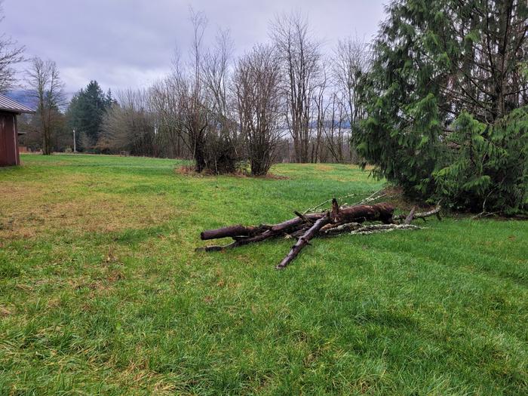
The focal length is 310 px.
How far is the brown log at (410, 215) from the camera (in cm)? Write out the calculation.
Opposite edges: (415, 206), (404, 224)
Actual size ≈ 39.0 cm
Apparent size = sqrt((415 - 404)^2 + (224 - 206)^2) = 21 px
Depth = focal length * actual size / apparent size = 310 * 39.0 / 21 = 575.7 cm
